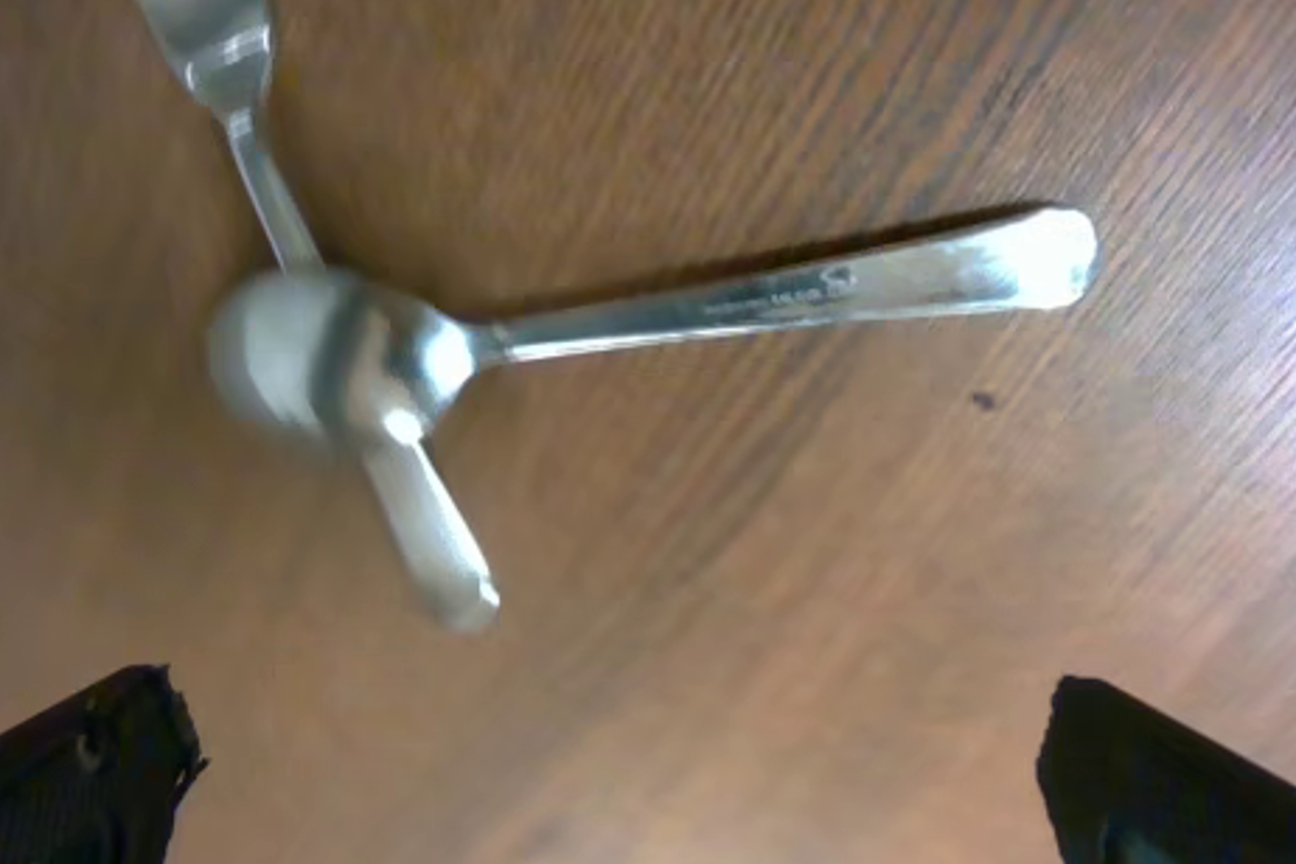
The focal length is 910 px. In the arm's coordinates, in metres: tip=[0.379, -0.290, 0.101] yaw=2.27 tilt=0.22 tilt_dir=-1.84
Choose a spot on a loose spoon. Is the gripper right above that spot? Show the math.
Loose spoon: at (643, 326)
Where the gripper would land: (671, 426)
Error right in the picture ~ -0.006 m
Error up in the picture ~ 0.022 m
Picture right, in the arm's axes = (cos(yaw), sin(yaw)) = (cos(2.27), sin(2.27)) = (-0.644, 0.765)
Picture up, in the arm's axes = (-sin(yaw), cos(yaw)) = (-0.765, -0.644)
Move = error right * picture right + error up * picture up = -0.006 * (-0.644, 0.765) + 0.022 * (-0.765, -0.644) = (-0.013, -0.019) m
Target = tip + move = (0.379, -0.290) + (-0.013, -0.019) = (0.366, -0.309) m
Length of the move = sqrt((-0.013)**2 + (-0.019)**2) = 0.023 m
Lined up (within 0.02 m)? 0.023 >= 0.02, so no
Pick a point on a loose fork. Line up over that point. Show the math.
Loose fork: at (211, 23)
Where the gripper would land: (671, 426)
Error right in the picture ~ -0.096 m
Error up in the picture ~ 0.083 m
Picture right, in the arm's axes = (cos(yaw), sin(yaw)) = (cos(2.27), sin(2.27)) = (-0.644, 0.765)
Picture up, in the arm's axes = (-sin(yaw), cos(yaw)) = (-0.765, -0.644)
Move = error right * picture right + error up * picture up = -0.096 * (-0.644, 0.765) + 0.083 * (-0.765, -0.644) = (-0.002, -0.127) m
Target = tip + move = (0.379, -0.290) + (-0.002, -0.127) = (0.377, -0.417) m
Length of the move = sqrt((-0.002)**2 + (-0.127)**2) = 0.127 m
Lined up already (within 0.02 m)? 0.127 >= 0.02, so no
